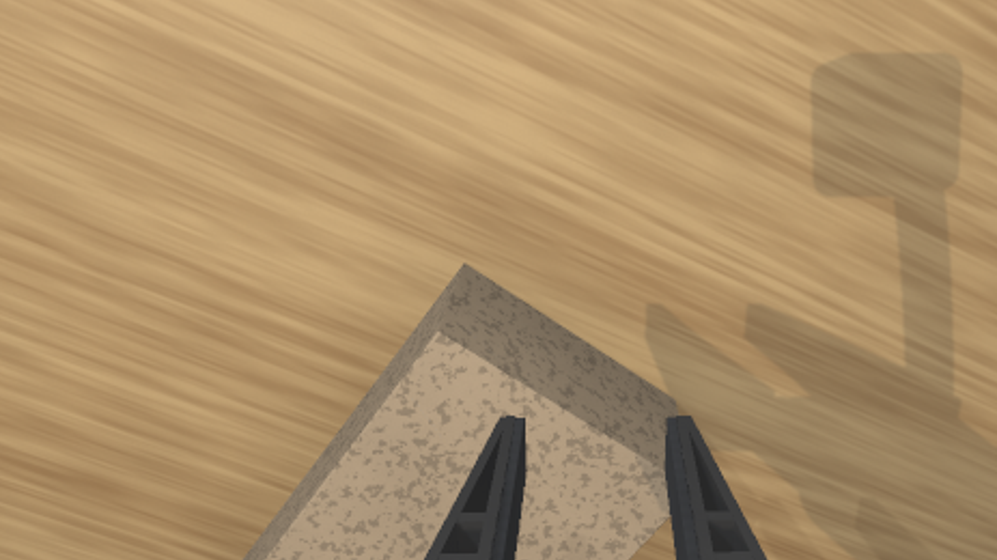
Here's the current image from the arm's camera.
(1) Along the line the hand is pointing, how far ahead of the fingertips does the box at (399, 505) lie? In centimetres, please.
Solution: 6.4 centimetres
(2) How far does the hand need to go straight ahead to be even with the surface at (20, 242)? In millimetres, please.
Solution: 118 millimetres
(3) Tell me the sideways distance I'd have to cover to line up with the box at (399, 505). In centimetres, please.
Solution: 6.6 centimetres to the left
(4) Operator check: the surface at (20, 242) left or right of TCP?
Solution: left
